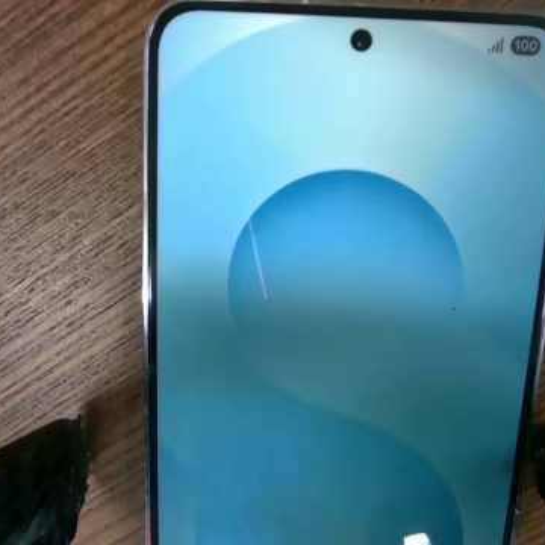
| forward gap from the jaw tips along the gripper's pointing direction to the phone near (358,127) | 0.5 inches. |
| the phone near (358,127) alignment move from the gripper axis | Right by 0.3 inches; up by 2.3 inches. |
